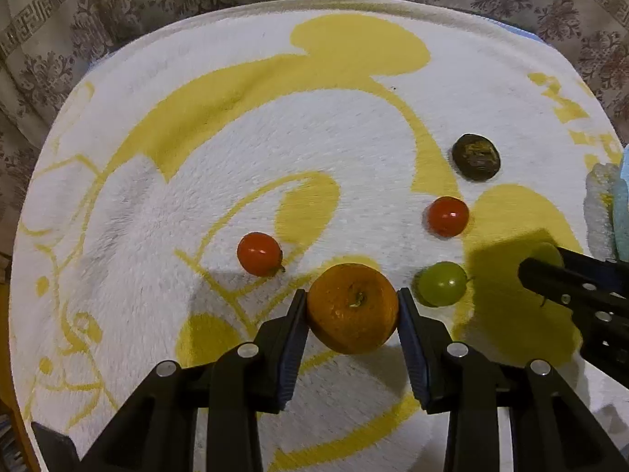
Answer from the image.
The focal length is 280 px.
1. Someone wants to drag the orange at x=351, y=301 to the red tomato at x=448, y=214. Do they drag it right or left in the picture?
Right
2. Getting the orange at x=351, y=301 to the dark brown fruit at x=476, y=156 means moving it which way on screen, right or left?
Right
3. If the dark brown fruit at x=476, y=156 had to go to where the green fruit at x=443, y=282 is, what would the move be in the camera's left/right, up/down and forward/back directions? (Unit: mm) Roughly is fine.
41 mm left, 86 mm down, 40 mm back
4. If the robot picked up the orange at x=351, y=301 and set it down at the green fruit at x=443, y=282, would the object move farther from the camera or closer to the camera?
Farther
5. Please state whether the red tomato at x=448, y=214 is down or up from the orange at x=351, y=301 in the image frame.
Up
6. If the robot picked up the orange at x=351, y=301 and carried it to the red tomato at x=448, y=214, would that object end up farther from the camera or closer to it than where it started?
Farther
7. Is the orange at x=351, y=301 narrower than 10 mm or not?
No
